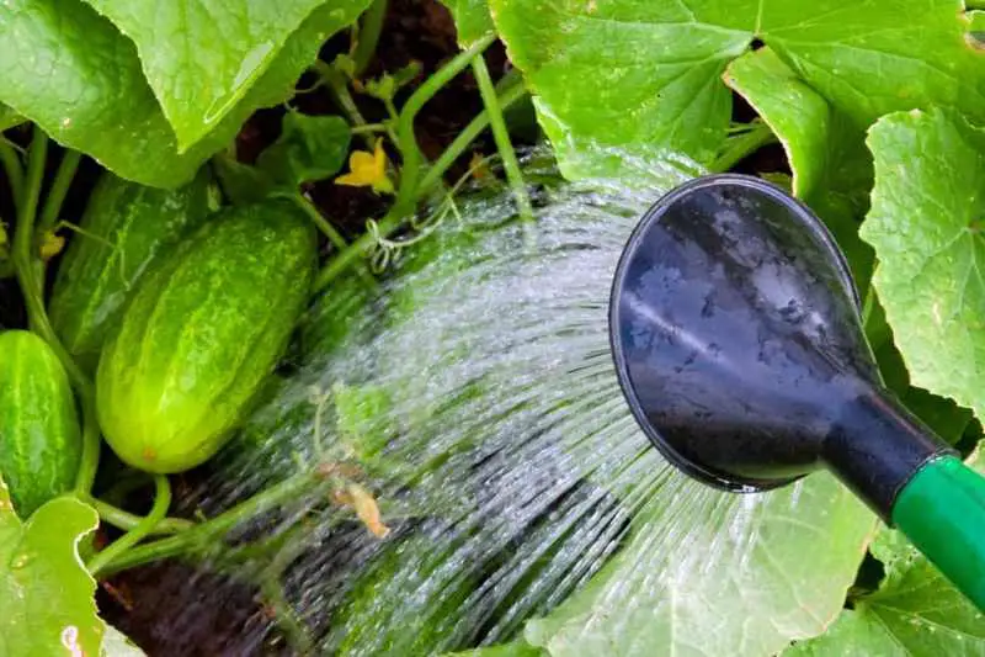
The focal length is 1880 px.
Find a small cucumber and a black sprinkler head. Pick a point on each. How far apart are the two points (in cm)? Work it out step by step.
Small cucumber: pixel (205, 334), depth ≈ 69.2 cm
Black sprinkler head: pixel (755, 346), depth ≈ 55.0 cm
Offset across the image ≈ 18.3 cm
Depth offset = 69.2 - 55.0 = 14.2 cm
Total distance = √(offset across the image² + depth offset²) = √(18.3² + 14.2²) = 23.2 cm
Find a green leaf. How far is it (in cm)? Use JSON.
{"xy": [717, 575], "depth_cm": 67.7}
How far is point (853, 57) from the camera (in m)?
0.643
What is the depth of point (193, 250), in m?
0.711
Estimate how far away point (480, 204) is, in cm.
75.0
